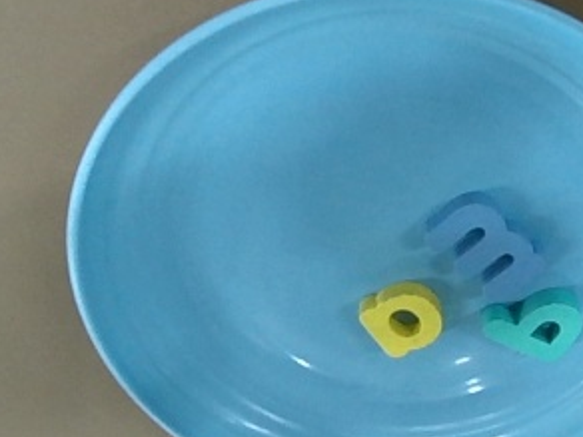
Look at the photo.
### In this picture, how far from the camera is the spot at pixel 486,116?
217 mm

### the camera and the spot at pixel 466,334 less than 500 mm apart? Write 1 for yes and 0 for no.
1

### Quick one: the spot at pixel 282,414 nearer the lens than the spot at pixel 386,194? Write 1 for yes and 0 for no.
0

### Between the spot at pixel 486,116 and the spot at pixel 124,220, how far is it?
111 mm

